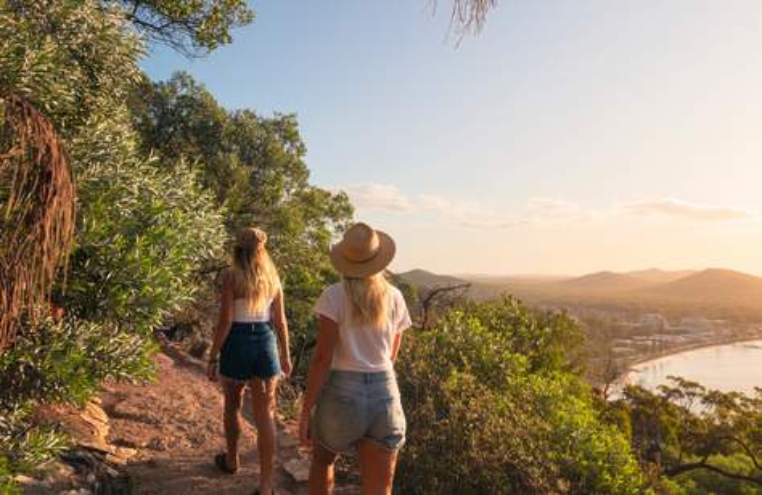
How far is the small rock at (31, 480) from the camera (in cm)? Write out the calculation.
Edges: (14, 477), (44, 485)
Actual size ≈ 23.7 cm
Size in pixels = √((44 - 14)² + (485 - 477)²) = 31 px
Focal length ≈ 590 px
Depth = focal length × actual size / size in pixels = 590 × 23.7 / 31 = 451.1 cm
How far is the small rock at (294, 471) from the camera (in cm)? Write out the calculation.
Edges: (281, 467), (309, 467)
Actual size ≈ 31.1 cm
Size in pixels = 309 - 281 = 28 px
Depth = focal length × actual size / size in pixels = 590 × 31.1 / 28 = 655.3 cm
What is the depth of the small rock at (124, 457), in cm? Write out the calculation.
Edges: (107, 454), (134, 457)
Actual size ≈ 29.8 cm
Size in pixels = √((134 - 107)² + (457 - 454)²) = 27 px
Depth = focal length × actual size / size in pixels = 590 × 29.8 / 27 = 651.2 cm
